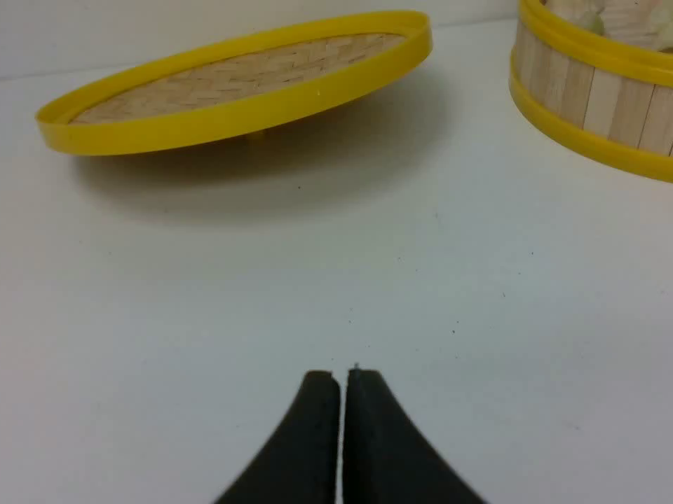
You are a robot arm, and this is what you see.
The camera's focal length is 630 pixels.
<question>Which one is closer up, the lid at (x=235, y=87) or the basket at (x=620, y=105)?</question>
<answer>The basket.</answer>
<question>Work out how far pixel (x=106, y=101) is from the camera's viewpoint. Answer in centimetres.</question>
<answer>Approx. 46.6 centimetres.</answer>
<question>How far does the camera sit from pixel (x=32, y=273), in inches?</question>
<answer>Approx. 13.6 inches.</answer>
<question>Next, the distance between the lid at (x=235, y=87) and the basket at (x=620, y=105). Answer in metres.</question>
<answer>Approx. 0.254 metres.</answer>
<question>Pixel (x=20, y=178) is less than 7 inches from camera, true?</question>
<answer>No.</answer>
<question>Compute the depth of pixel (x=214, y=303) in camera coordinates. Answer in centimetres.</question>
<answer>Approx. 31.9 centimetres.</answer>
